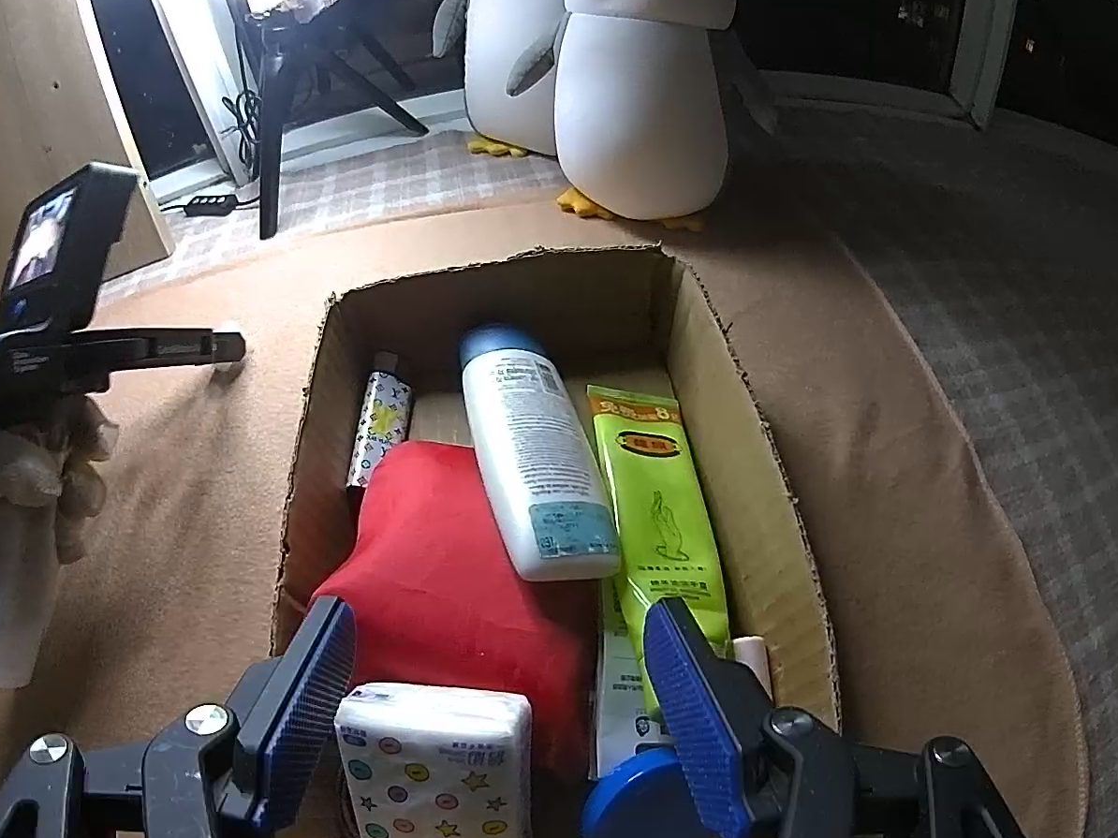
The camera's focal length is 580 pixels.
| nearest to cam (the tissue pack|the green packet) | The tissue pack. |
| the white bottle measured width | 4.5 cm. |
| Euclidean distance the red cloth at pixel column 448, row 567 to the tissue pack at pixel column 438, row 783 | 7.3 cm. |
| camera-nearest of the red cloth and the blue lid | The blue lid. |
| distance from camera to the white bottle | 21.2 cm. |
